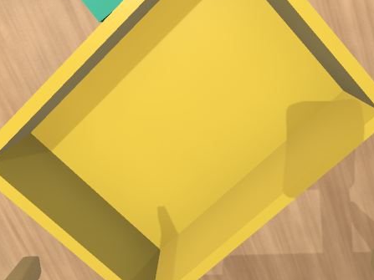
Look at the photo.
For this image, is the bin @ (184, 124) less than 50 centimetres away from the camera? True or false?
True.

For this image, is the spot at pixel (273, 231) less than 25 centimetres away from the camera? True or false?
False.

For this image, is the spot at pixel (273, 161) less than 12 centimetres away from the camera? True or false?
False.

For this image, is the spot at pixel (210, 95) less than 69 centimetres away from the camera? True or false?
True.

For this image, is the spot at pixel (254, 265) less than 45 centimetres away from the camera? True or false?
True.

